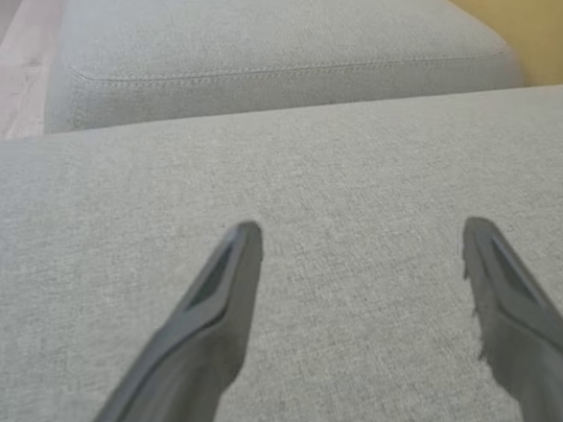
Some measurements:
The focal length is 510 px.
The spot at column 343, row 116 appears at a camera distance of 363 millimeters.
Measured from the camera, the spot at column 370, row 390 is 175 millimeters away.
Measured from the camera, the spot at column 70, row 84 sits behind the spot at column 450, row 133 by 206 millimeters.
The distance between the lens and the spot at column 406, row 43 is 582 millimeters.
